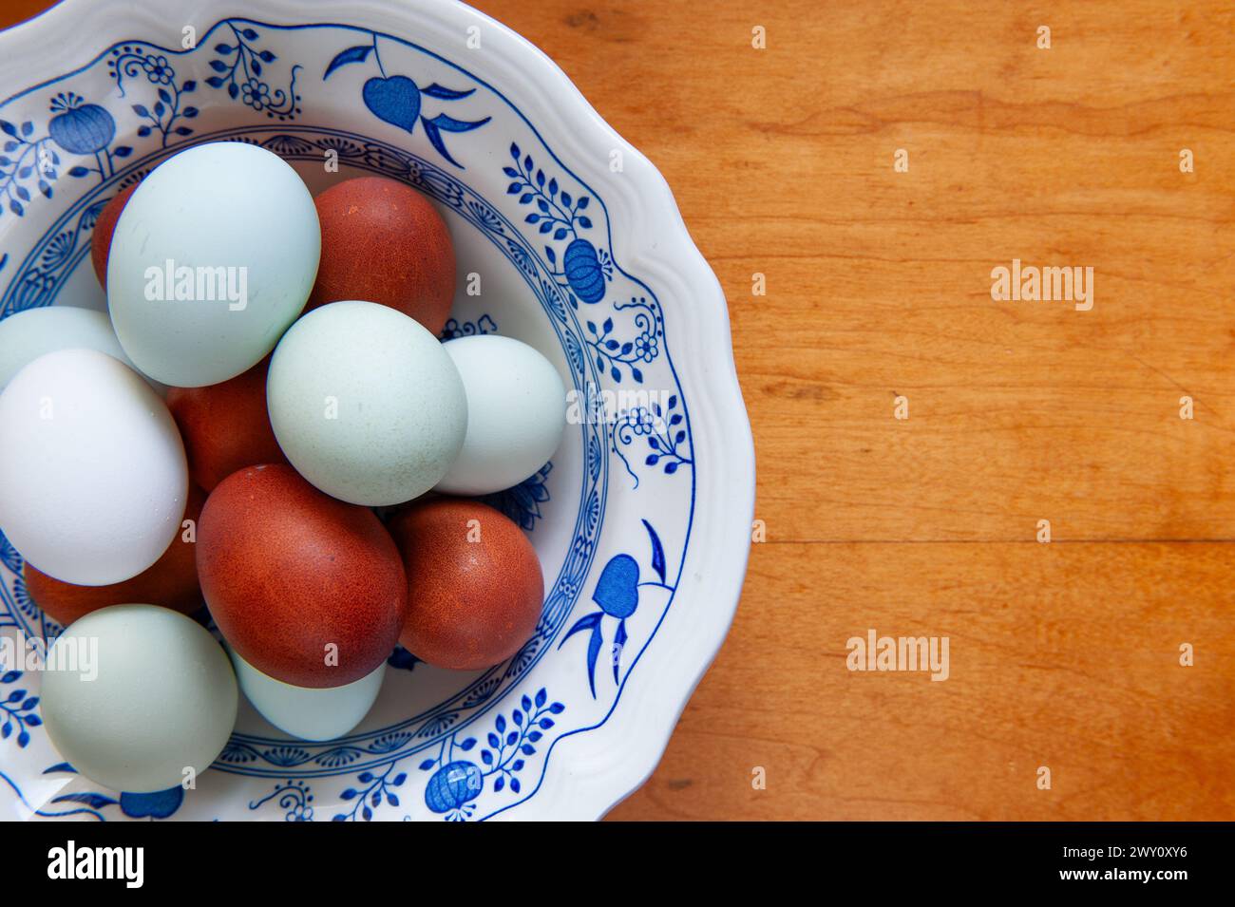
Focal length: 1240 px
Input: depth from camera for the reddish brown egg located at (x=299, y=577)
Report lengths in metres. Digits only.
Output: 0.277
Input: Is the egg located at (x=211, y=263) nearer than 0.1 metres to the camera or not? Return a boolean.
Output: false
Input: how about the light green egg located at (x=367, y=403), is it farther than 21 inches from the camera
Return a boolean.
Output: false
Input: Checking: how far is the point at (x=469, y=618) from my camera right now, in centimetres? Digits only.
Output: 29.6
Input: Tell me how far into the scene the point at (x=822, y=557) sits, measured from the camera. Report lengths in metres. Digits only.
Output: 0.362
